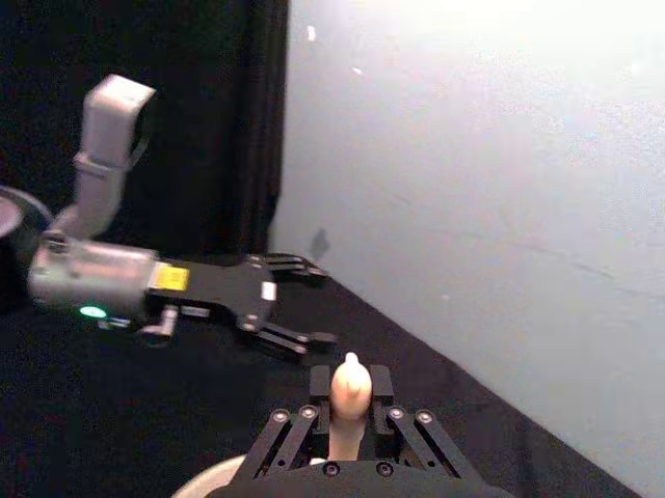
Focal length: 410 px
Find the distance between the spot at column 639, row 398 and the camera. 14.2 in
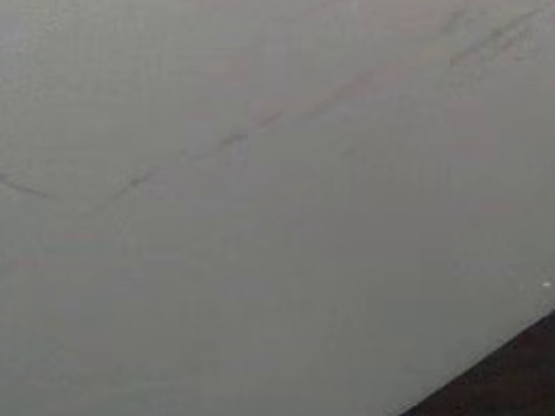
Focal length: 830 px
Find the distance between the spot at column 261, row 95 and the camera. 14.9 in
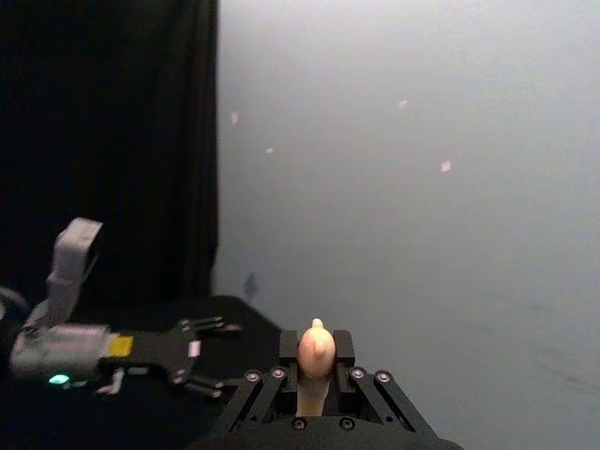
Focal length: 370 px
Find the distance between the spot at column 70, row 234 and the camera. 11.8 in
